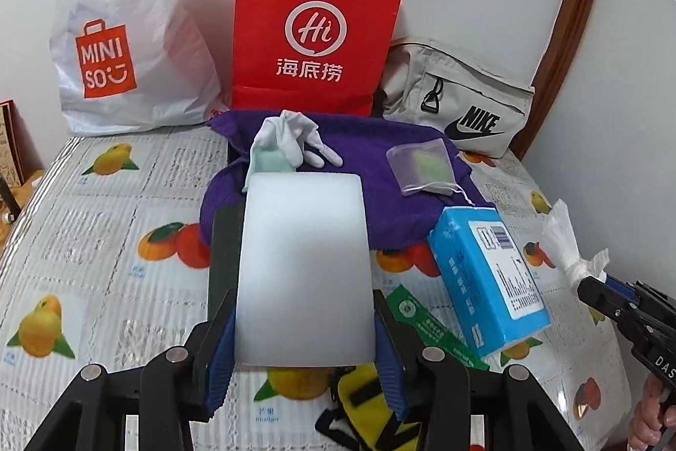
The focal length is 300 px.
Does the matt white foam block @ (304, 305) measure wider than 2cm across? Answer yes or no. Yes.
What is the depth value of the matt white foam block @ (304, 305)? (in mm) Roughly 101mm.
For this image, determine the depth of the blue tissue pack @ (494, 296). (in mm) Roughly 228mm.
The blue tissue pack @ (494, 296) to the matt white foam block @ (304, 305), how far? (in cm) Roughly 22.0cm.
